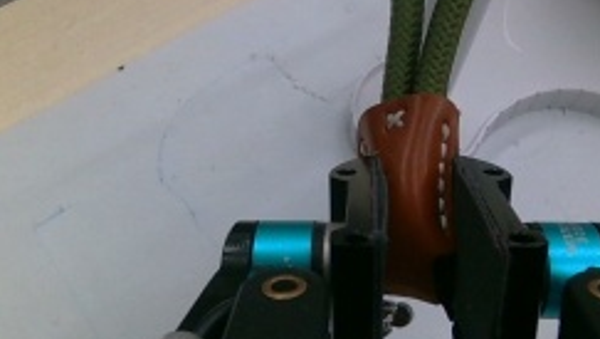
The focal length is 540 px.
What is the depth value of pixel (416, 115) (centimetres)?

9.4

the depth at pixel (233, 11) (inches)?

10.5

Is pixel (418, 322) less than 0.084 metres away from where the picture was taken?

No.

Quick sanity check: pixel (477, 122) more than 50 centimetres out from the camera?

No.

